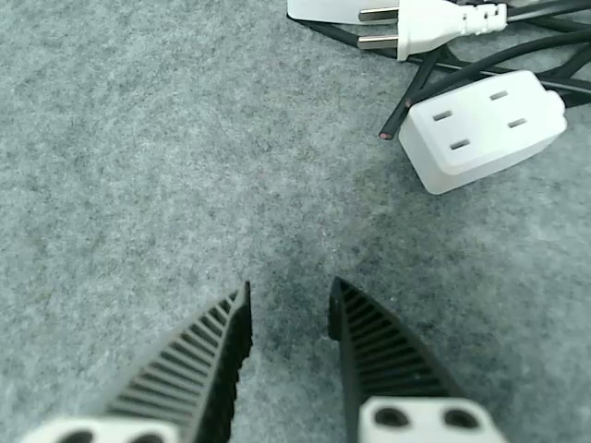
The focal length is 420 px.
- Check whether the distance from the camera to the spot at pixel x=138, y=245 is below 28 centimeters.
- Yes
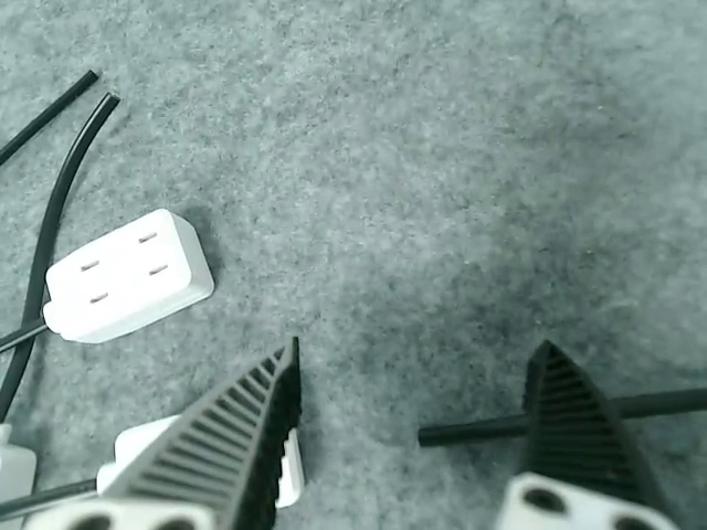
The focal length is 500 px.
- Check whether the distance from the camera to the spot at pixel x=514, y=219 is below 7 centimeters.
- No
